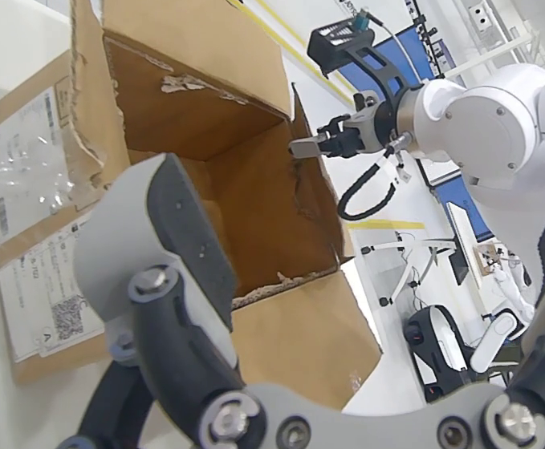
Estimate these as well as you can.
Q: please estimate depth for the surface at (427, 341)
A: approx. 276.1 centimetres
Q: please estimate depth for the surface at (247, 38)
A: approx. 49.3 centimetres
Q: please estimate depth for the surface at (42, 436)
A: approx. 36.0 centimetres
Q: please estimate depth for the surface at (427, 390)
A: approx. 278.9 centimetres
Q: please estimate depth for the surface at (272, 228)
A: approx. 55.7 centimetres
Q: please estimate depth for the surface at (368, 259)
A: approx. 290.5 centimetres
